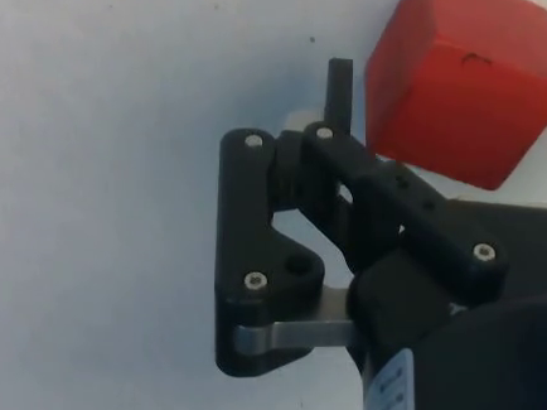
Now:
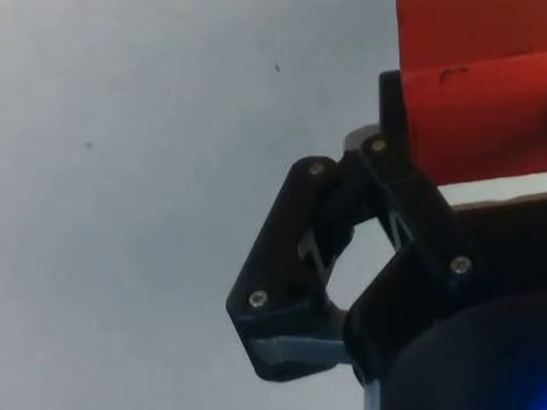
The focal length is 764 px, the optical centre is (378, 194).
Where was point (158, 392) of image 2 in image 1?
[26, 282]
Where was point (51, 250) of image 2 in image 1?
out of view
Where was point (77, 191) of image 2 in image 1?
out of view
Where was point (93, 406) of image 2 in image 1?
out of view
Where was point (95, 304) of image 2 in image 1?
out of view
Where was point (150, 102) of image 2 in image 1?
out of view
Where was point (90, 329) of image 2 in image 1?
out of view
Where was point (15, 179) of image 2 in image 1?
out of view
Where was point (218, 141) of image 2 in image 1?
out of view
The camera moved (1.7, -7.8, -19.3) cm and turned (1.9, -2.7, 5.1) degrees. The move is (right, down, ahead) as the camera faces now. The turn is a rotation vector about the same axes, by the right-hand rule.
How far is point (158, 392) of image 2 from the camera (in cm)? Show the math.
Same point in image 1: (26, 282)
Lens distortion: small
With the camera's turn undone = (26, 282) rotated by (-1.9, 2.7, -5.1) degrees = (77, 335)
Parallax in x = 77 - 158 = -81 px
Pixels from centre = 77 - 378 = -301 px
Depth = (focal length * move right - pixels from centre * move ahead) / parallax = (764 * 1.7 - (-301) * (-19.3)) / (-81) = (1298.8 - 5809.3) / (-81) = -4510.5 / (-81) = 55.7 cm
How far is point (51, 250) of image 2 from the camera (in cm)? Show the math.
Same point in image 1: out of view, so can't triangulate
Depth by eye ~ 46.5 cm
